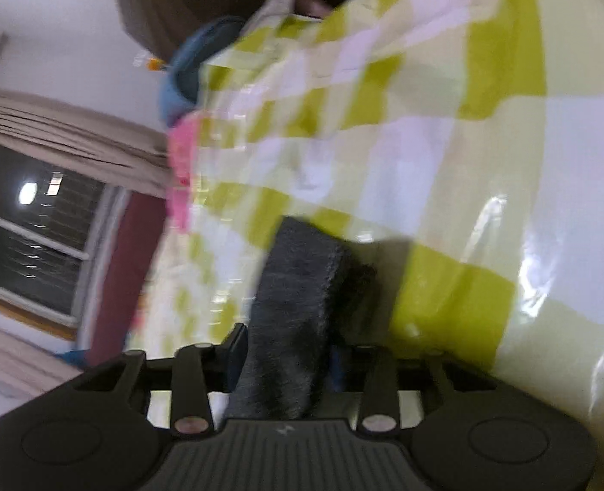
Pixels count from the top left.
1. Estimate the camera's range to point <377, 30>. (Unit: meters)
0.197 meters
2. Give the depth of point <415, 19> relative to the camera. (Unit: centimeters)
15.3 centimeters
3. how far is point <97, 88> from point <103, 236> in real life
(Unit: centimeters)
111.1 centimeters
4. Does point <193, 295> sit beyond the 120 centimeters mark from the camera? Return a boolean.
false
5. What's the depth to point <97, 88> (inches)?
68.2 inches
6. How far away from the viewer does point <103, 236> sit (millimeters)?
2069 millimeters
